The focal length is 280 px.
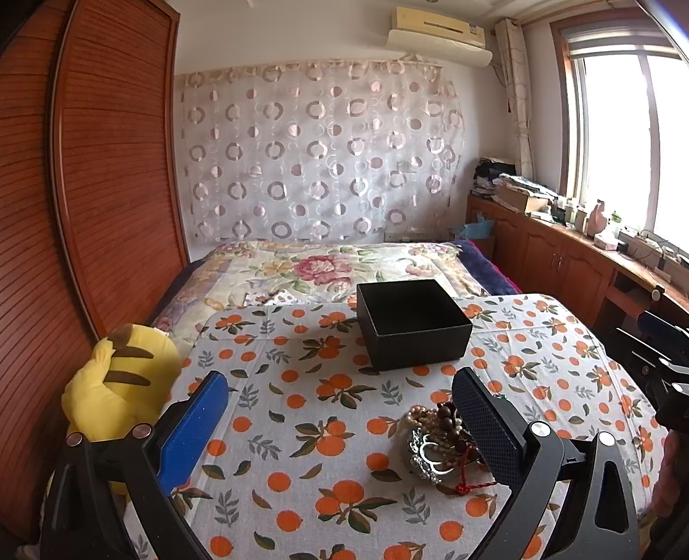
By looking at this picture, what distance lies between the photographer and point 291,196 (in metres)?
2.09

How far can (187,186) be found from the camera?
1.93m

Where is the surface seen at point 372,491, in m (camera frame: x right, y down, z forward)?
(0.026, 0.184, 0.190)

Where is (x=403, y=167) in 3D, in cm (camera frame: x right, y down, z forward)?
(47.1, -90.5, 206.2)

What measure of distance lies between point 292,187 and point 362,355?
1.94 meters

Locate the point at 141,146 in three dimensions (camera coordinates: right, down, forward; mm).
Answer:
(-797, -542, 787)

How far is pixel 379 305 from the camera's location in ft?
1.39

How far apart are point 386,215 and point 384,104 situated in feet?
3.04

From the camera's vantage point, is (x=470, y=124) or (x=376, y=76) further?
(x=470, y=124)

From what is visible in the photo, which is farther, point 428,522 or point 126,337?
point 126,337

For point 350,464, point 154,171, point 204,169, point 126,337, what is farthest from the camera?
point 204,169

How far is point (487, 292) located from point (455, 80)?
190.2cm

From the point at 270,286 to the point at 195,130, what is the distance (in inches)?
64.45

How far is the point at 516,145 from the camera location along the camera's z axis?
1741 millimetres

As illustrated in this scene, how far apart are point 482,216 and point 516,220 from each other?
16.96 inches

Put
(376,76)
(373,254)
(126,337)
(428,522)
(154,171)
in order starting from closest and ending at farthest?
(428,522)
(126,337)
(154,171)
(373,254)
(376,76)

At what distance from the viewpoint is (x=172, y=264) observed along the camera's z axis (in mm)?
1120

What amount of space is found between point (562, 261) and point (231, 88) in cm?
255.2

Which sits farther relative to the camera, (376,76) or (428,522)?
(376,76)

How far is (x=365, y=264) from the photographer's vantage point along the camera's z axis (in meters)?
1.31

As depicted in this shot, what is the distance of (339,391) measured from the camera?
0.30 m

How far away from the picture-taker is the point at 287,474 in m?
0.20

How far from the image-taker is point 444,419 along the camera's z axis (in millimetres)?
231
